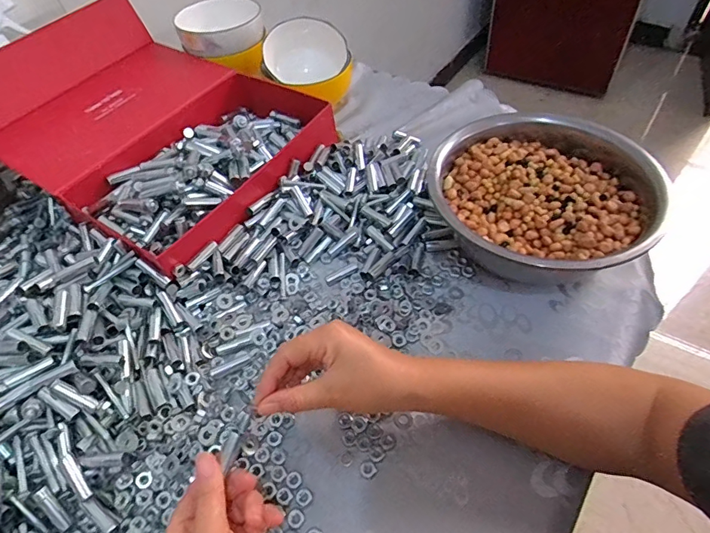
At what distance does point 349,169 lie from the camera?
56.7 cm

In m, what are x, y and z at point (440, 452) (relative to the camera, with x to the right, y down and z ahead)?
(0.073, 0.160, 0.391)

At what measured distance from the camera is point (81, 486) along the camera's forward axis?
14.61 inches

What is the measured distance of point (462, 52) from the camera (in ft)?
6.722

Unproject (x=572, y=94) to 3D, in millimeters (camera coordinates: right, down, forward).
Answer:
(1005, -795, 2100)

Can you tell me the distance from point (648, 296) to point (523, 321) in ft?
0.448

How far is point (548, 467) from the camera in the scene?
37.9 centimetres

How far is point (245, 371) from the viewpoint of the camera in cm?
44.4

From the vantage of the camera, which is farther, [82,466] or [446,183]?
[446,183]

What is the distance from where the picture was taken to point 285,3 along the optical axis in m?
1.104

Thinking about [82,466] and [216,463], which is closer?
[216,463]

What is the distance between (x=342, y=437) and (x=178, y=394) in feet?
0.513

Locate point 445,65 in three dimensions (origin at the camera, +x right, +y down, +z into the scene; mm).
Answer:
(396, -879, 1989)

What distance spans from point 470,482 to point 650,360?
1129 mm

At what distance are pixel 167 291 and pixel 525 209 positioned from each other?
1.258 ft

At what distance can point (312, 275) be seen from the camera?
0.515 metres

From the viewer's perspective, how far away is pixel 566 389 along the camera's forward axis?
0.348 meters

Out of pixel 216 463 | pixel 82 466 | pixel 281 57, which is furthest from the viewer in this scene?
pixel 281 57

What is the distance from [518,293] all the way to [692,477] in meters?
0.216

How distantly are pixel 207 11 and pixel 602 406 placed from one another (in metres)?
0.726

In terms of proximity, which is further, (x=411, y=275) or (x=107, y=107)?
(x=107, y=107)

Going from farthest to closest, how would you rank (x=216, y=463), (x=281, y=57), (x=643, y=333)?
1. (x=281, y=57)
2. (x=643, y=333)
3. (x=216, y=463)

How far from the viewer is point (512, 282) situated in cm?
48.7
